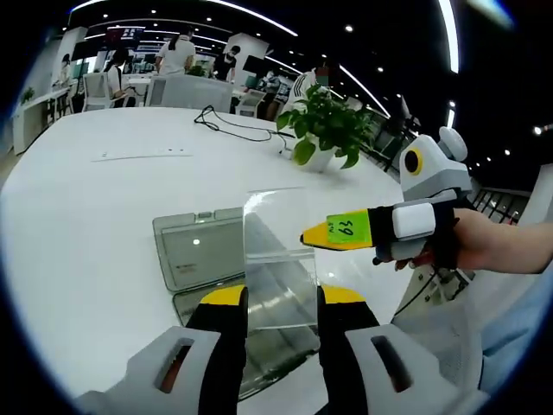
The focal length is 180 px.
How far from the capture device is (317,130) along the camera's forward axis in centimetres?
54.7

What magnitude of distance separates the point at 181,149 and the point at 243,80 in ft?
11.665

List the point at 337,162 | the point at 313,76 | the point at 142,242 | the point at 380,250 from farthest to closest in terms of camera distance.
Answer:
the point at 313,76 → the point at 337,162 → the point at 142,242 → the point at 380,250

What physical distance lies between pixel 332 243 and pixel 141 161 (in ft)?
1.438

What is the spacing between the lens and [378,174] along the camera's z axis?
4.223 feet

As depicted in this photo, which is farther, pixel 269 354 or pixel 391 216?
pixel 269 354

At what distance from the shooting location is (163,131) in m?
0.486

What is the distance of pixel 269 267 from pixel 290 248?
0.021m

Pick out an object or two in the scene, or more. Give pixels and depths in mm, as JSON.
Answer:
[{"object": "divider", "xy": [278, 260], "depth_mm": 126}]

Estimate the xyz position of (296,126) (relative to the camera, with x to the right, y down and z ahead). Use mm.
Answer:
(53, -266, 564)

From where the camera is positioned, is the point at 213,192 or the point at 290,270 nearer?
the point at 290,270

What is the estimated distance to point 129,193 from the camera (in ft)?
0.807

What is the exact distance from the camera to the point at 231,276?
0.597 feet

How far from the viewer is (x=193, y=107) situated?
0.865m

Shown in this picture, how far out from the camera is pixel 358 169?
1.045m

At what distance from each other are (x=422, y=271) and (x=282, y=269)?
8.907 ft

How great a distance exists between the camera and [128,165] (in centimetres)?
29.6

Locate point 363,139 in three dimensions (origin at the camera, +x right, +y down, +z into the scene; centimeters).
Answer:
(28.0, -22.7, 54.6)
